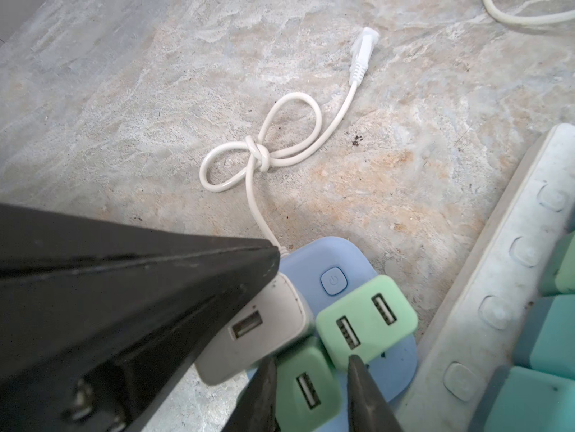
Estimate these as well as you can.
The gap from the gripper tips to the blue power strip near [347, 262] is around 5.6 centimetres.
